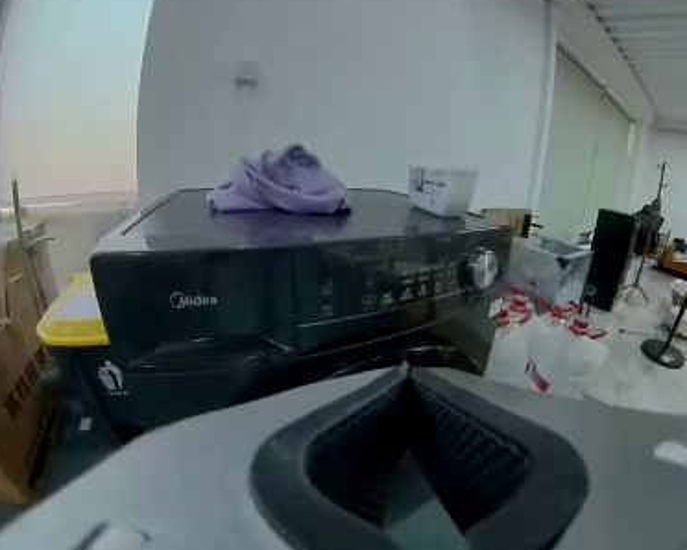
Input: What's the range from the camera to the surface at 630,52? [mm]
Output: 1287 mm
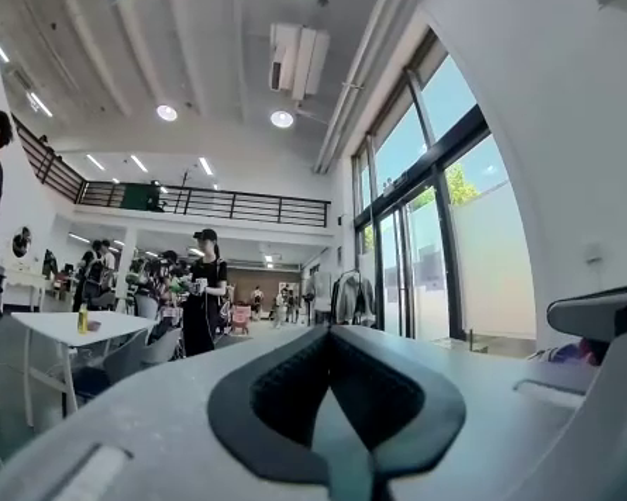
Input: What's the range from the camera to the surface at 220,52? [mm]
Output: 2976 mm
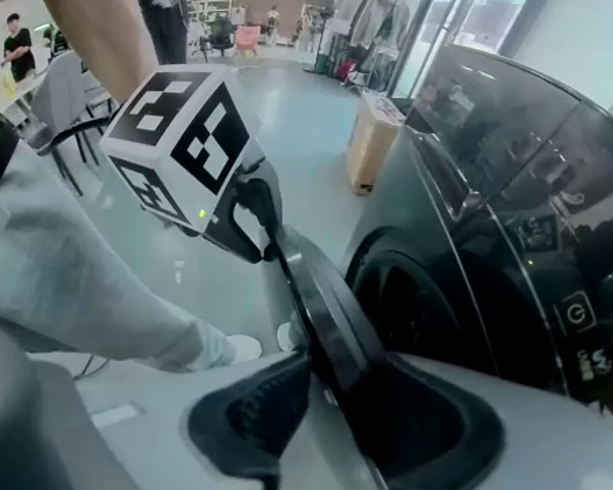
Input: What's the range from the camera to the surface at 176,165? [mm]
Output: 102 mm
